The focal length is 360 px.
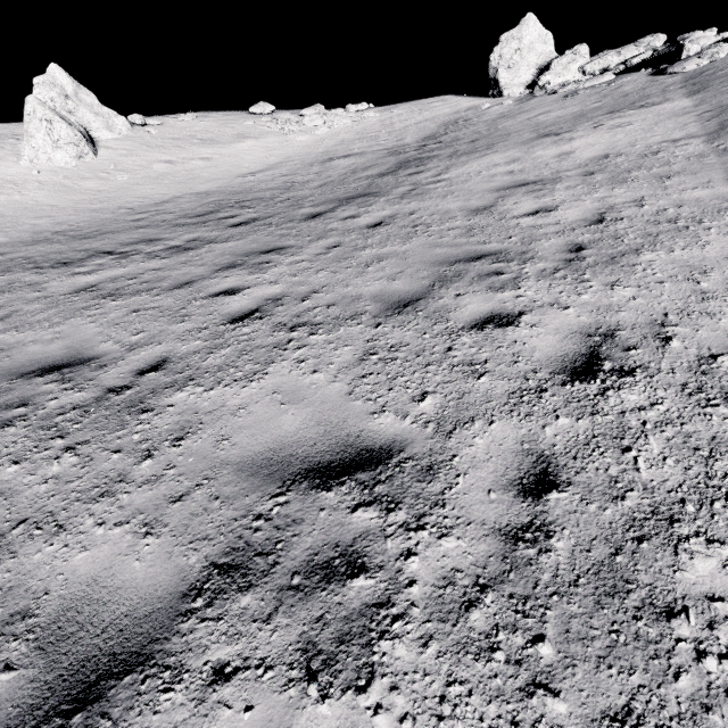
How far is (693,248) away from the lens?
4.67 m

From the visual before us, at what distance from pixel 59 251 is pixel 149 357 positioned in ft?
23.9

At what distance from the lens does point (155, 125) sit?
66.7 feet

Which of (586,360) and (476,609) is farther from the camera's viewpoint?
(586,360)

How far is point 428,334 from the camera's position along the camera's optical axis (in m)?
3.95

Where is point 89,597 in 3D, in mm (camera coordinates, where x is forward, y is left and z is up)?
(2152, 1624, -1382)

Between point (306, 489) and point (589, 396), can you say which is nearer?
point (306, 489)

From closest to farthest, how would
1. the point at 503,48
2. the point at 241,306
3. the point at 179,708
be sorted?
1. the point at 179,708
2. the point at 241,306
3. the point at 503,48

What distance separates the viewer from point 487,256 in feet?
18.0

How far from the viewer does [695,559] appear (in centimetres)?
193

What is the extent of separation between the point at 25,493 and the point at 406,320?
12.4ft

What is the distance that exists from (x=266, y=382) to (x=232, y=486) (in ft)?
3.94

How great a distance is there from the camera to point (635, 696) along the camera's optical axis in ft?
5.08

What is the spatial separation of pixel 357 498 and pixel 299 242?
6266 mm

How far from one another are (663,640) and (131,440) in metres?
3.86

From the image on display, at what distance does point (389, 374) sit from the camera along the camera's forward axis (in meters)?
3.50

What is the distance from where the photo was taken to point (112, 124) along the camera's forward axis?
1889 centimetres

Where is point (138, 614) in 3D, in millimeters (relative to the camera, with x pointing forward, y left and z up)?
(2043, 1267, -1408)

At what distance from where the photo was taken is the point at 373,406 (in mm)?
3184

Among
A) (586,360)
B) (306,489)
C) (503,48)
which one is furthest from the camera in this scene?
(503,48)

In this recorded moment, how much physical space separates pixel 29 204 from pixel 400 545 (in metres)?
18.1

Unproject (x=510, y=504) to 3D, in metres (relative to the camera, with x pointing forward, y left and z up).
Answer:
(2.31, -0.93, -0.89)

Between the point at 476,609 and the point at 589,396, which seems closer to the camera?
the point at 476,609
